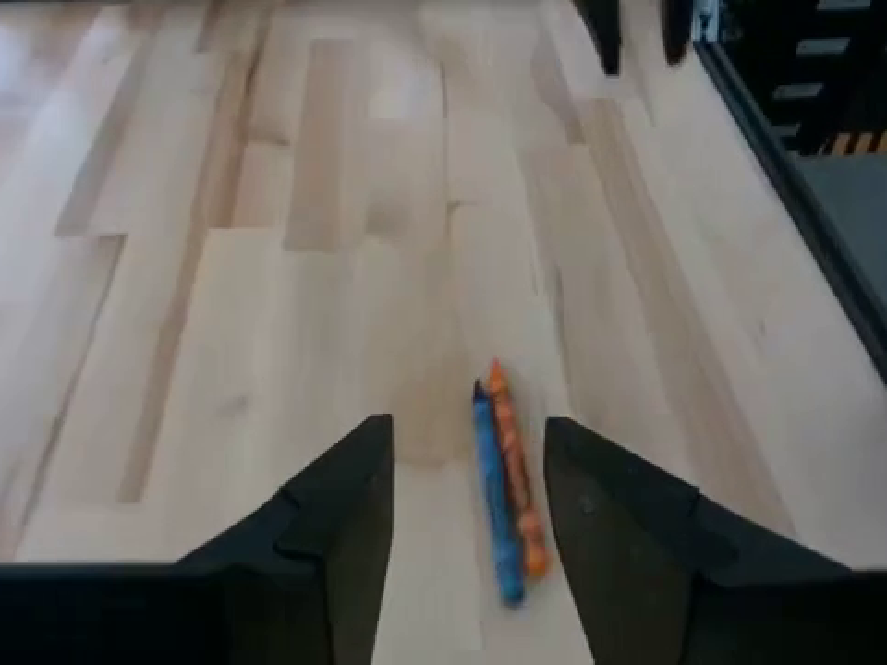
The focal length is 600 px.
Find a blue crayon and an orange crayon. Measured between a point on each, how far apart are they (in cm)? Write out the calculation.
Blue crayon: at (509, 564), depth ≈ 21.5 cm
Orange crayon: at (529, 525), depth ≈ 22.2 cm
Offset across the image ≈ 1.5 cm
Depth offset = 22.2 - 21.5 = 0.7 cm
Distance = √(offset across the image² + depth offset²) = √(1.5² + 0.7²) = 1.7 cm
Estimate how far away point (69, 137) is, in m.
0.38
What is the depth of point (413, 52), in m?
0.43
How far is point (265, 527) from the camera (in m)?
0.07
